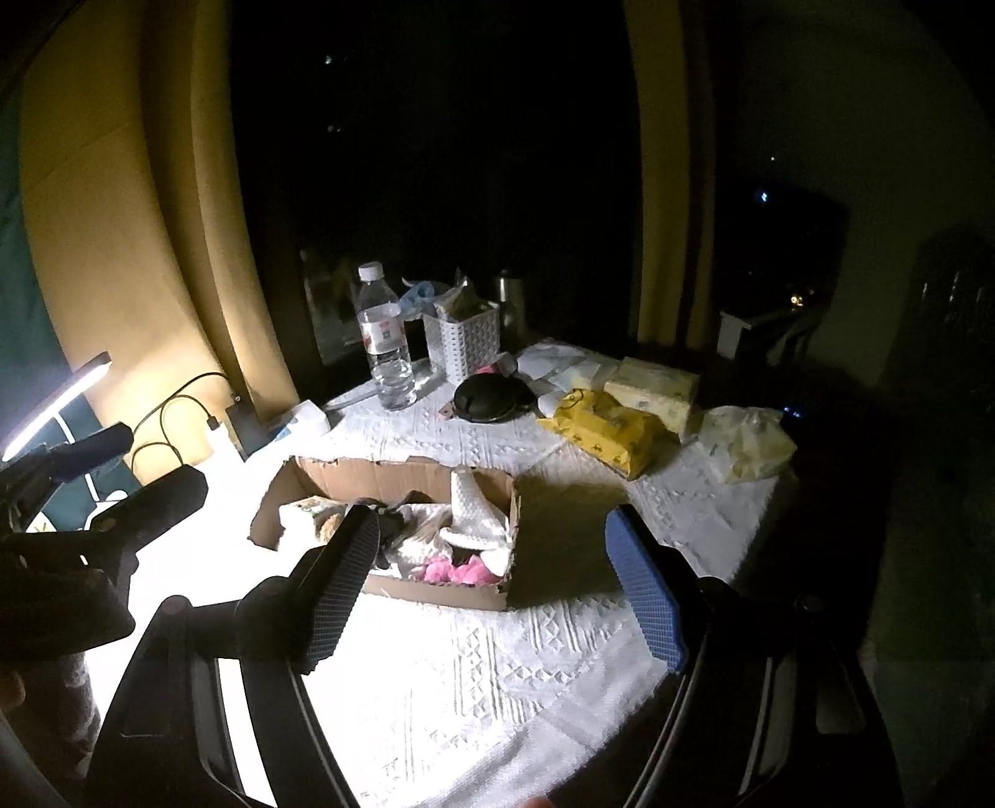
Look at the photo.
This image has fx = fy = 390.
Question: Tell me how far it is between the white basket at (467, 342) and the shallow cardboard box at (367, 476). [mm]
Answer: ~273 millimetres.

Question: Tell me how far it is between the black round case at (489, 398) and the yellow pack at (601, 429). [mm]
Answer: ~162 millimetres.

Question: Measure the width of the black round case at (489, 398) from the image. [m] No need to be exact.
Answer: ~0.08 metres.

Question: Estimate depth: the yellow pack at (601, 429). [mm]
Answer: ~447 millimetres.

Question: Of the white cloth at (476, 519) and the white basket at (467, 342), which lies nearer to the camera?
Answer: The white cloth.

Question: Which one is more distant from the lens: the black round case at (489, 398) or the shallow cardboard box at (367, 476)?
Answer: The black round case.

